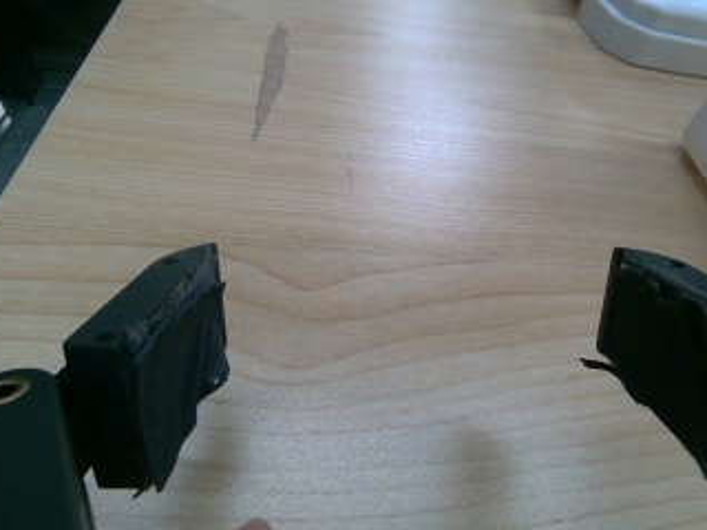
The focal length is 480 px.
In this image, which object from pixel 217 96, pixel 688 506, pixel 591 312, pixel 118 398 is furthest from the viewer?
pixel 217 96

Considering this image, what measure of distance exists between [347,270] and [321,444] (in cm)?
6.6

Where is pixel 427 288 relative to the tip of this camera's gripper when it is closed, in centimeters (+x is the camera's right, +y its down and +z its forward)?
(1.5, 0.2, 7.0)

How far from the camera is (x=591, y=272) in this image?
0.20 meters

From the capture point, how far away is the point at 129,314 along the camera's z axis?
70 millimetres

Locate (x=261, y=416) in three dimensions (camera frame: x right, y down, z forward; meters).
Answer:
(-0.027, 0.045, 0.142)

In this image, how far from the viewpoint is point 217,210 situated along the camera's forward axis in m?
0.19

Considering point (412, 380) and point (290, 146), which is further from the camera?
point (290, 146)

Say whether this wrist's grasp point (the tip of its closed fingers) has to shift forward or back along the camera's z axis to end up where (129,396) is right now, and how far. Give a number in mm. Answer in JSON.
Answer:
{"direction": "back", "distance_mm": 46}

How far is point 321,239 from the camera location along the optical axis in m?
0.19

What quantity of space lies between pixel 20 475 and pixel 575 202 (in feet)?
0.76

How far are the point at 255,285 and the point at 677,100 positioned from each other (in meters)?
0.31

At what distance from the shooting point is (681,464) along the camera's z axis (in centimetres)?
15.0

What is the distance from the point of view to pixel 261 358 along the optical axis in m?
0.15

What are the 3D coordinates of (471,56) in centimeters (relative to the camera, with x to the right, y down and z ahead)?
(7.6, -13.5, 30.6)

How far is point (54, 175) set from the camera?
188 mm

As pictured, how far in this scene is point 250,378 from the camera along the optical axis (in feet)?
0.49

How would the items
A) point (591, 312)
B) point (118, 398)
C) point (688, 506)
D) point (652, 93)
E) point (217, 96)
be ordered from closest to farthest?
point (118, 398) → point (688, 506) → point (591, 312) → point (217, 96) → point (652, 93)

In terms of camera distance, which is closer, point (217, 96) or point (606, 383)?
point (606, 383)

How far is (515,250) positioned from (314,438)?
4.55 inches

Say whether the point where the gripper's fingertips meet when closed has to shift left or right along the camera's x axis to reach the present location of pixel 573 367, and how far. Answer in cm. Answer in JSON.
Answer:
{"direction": "right", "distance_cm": 6.6}

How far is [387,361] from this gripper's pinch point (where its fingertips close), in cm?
5.4

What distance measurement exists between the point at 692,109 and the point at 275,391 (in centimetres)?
32.4

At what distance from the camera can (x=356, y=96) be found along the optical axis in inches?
10.12

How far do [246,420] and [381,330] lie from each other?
0.05 m

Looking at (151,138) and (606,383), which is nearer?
(606,383)

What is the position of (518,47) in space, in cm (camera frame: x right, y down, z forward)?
(11.4, -15.0, 32.6)
